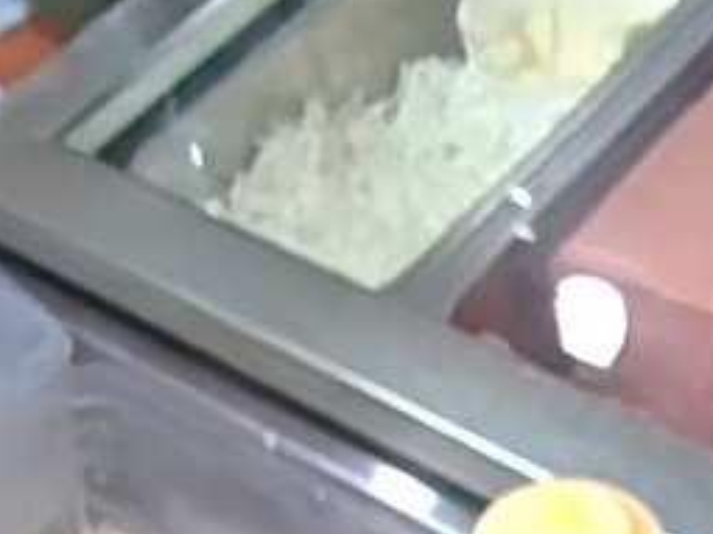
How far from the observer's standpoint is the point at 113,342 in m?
0.763

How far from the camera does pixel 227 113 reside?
0.877 metres

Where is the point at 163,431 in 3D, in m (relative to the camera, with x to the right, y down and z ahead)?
(-0.075, 0.065, 0.754)

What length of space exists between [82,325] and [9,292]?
35mm

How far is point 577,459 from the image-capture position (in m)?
0.617

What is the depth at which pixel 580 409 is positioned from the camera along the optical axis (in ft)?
2.107

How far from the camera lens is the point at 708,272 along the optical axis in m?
0.728

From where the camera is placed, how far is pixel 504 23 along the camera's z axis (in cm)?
91.6

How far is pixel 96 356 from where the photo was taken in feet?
2.505

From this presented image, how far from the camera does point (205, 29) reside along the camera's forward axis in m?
0.890

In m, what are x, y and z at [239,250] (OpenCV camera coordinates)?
(-0.045, -0.007, 0.744)

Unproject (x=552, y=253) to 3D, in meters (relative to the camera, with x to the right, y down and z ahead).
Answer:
(0.078, -0.006, 0.750)

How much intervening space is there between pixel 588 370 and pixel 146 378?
0.174m

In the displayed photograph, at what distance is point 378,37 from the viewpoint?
3.039 ft
